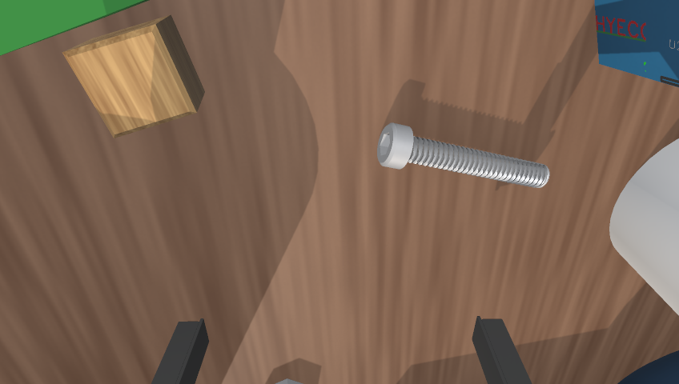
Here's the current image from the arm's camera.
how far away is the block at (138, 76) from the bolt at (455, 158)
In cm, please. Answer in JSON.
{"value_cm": 8.3}
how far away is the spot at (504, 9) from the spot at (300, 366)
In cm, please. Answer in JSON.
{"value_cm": 14.3}
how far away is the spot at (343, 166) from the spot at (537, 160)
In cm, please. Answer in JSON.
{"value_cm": 6.5}
